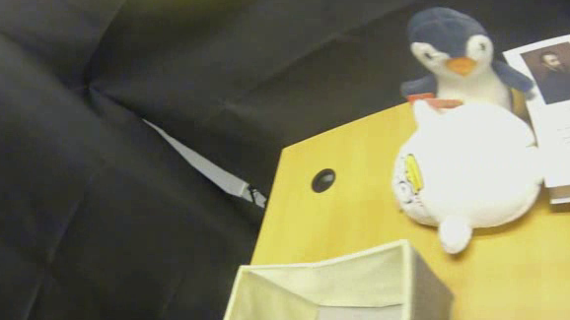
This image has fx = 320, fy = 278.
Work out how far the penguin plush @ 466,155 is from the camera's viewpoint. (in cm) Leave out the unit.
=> 31
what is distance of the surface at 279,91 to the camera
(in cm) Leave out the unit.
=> 73
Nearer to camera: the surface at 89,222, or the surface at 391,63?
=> surface at 391,63
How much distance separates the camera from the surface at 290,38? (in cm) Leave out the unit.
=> 61
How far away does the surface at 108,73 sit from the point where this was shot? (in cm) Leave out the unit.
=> 82
